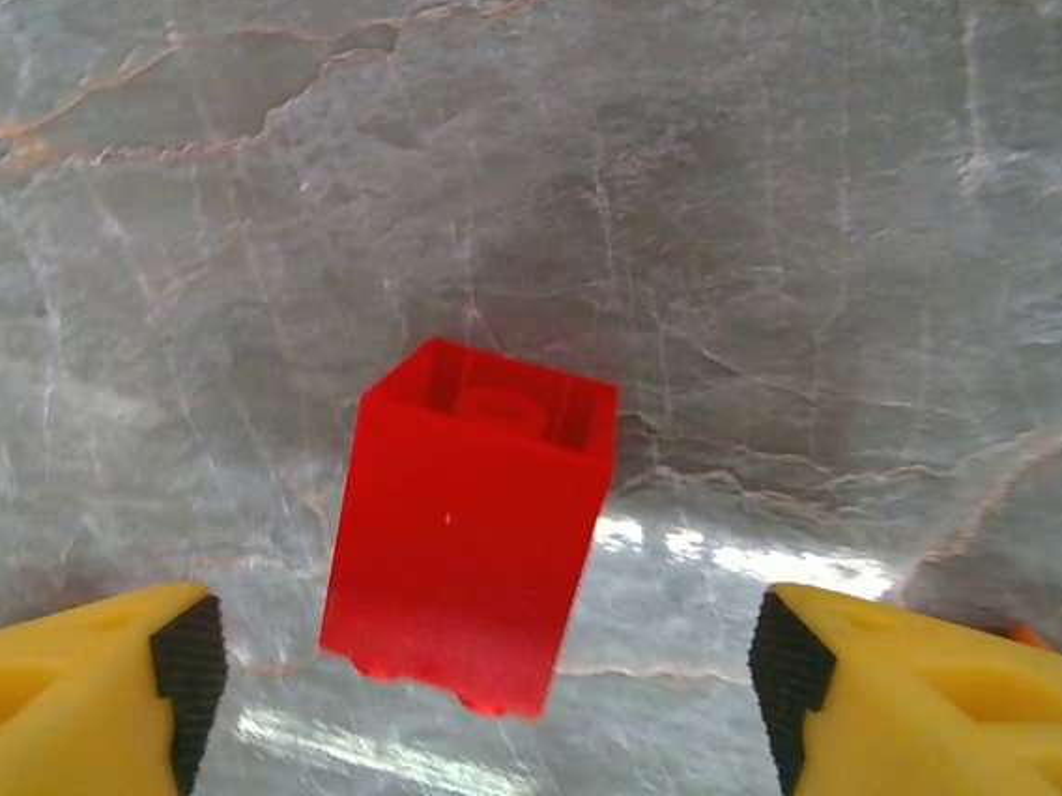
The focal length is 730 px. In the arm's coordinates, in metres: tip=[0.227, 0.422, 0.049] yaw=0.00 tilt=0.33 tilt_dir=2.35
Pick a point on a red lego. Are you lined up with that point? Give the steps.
Red lego: at (483, 451)
Spot straight below the gripper: (487, 616)
Offset right in the image ≈ 0.000 m
Offset up in the image ≈ 0.023 m
Image right, in the arm's axes = (cos(yaw), sin(yaw)) = (cos(0.00), sin(0.00)) = (1.000, 0.000)
Image up, in the arm's axes = (-sin(yaw), cos(yaw)) = (0.000, 1.000)
Move = offset right × image right + offset up × image up = 0.000 × (1.000, 0.000) + 0.023 × (0.000, 1.000) = (0.000, 0.023) m
Target = tip + move = (0.227, 0.422) + (0.000, 0.023) = (0.227, 0.445) m
Length of the move = √(0.000² + 0.023²) = 0.023 m
Lined up (within 0.02 m)? 0.023 ≥ 0.02, so no
